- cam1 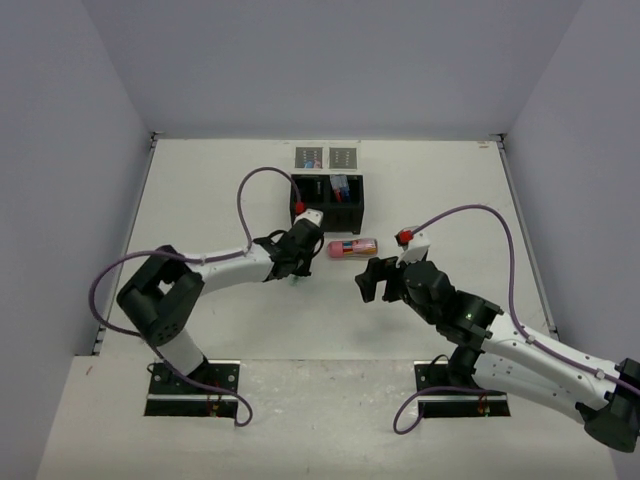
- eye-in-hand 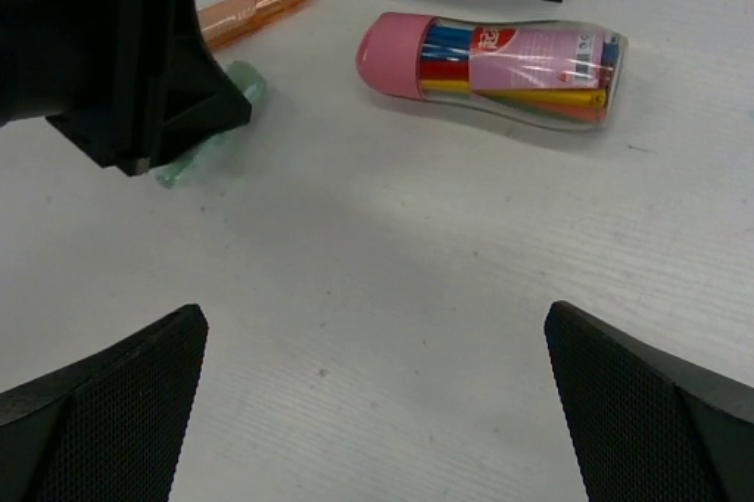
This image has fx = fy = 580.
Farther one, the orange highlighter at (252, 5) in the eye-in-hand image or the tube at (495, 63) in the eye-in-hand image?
the orange highlighter

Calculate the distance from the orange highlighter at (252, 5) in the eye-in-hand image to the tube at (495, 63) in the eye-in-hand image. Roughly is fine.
7 in

